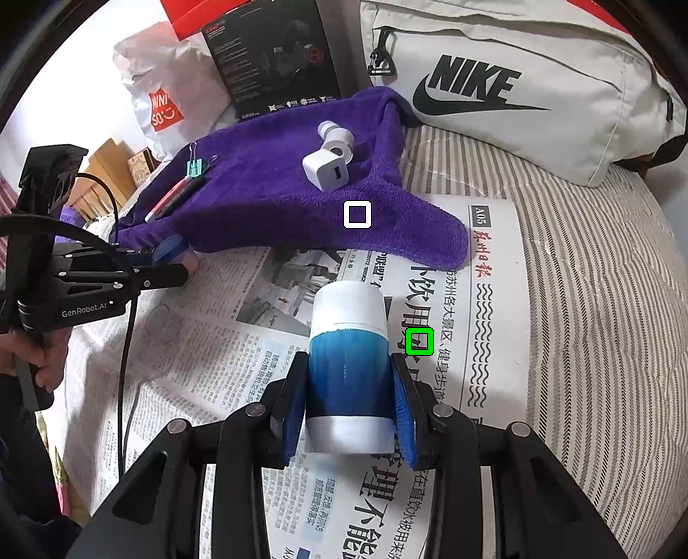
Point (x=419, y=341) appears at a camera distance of 5.1 inches.
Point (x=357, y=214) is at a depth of 5.9 inches.
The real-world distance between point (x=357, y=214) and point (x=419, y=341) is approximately 3.2 inches.
